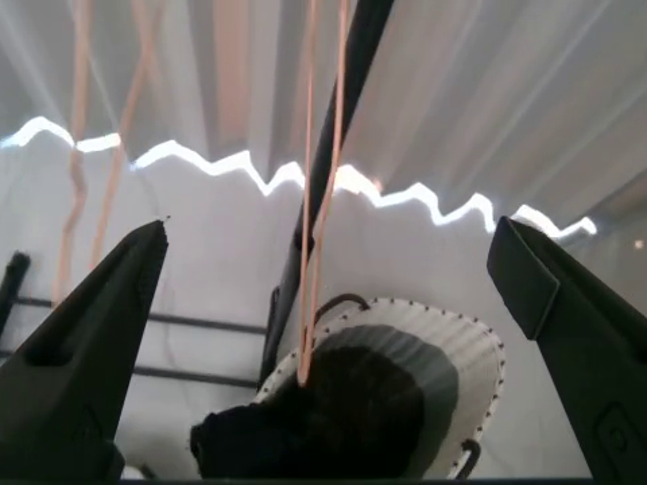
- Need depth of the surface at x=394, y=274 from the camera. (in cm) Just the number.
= 134.9
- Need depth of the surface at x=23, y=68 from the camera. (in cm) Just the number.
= 105.6
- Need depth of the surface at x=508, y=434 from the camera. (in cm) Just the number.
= 121.0
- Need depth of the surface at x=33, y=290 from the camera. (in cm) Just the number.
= 111.8
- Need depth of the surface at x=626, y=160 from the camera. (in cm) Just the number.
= 122.1
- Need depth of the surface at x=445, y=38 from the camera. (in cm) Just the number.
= 90.6
